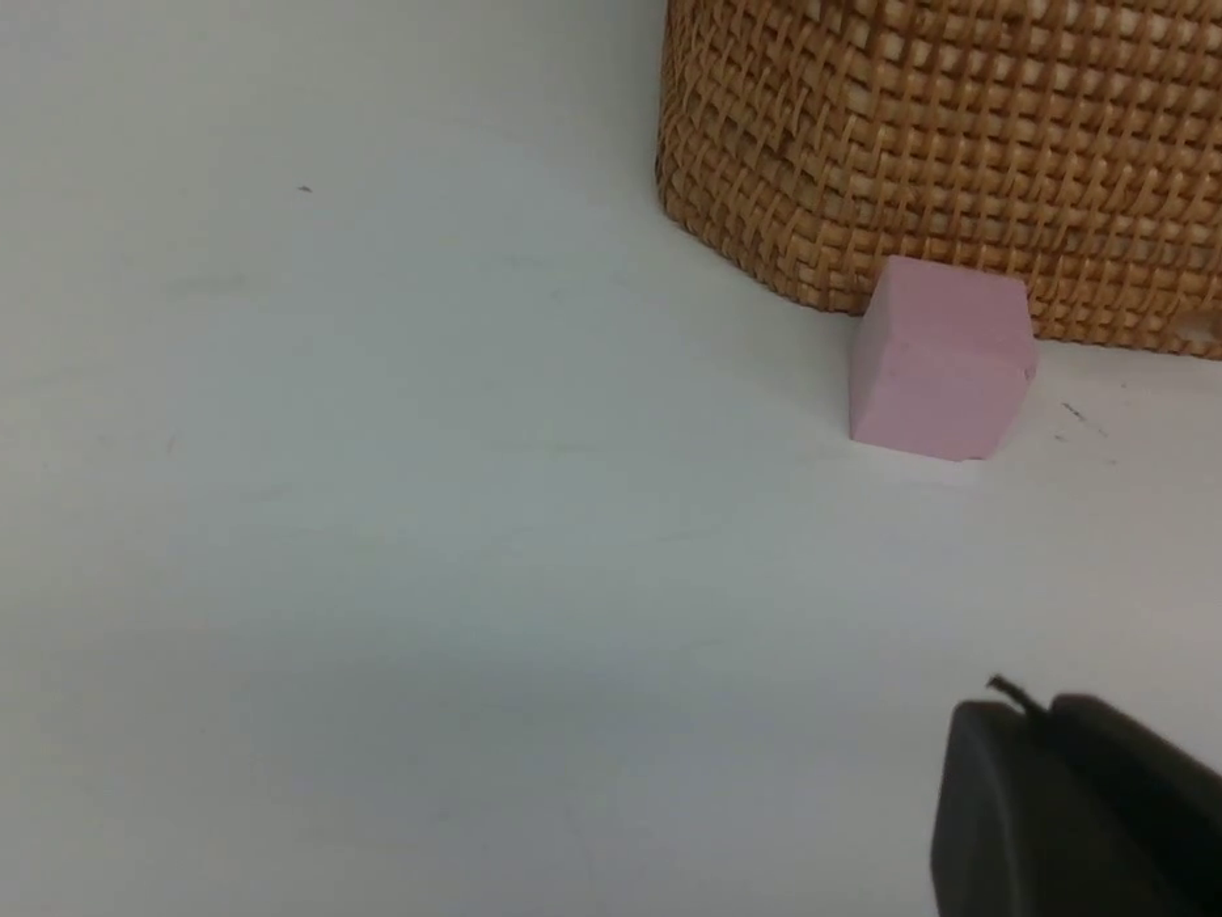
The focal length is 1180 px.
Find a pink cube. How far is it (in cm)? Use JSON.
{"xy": [946, 345], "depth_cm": 28.0}
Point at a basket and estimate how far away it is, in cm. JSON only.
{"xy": [1132, 152], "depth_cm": 29.4}
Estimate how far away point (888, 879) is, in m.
0.230
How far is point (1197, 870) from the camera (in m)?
0.088
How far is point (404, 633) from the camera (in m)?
0.253
